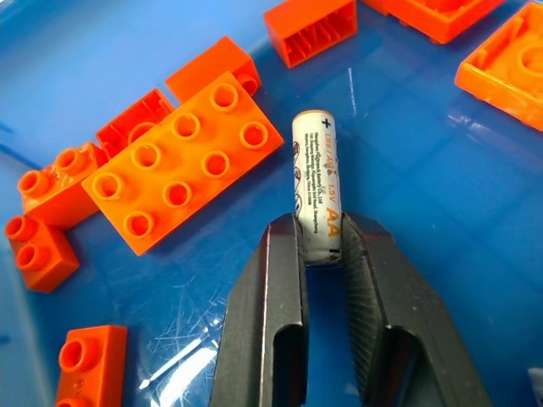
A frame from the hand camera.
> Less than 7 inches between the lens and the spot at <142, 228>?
yes
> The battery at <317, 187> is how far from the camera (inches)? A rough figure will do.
4 inches or so.
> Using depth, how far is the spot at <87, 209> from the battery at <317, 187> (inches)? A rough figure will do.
My estimate is 3 inches.
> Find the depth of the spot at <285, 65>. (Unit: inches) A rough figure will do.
Roughly 5 inches.
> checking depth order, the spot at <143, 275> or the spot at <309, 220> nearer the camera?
Should be the spot at <309, 220>.
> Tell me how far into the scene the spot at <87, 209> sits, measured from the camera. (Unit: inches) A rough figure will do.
About 5 inches.
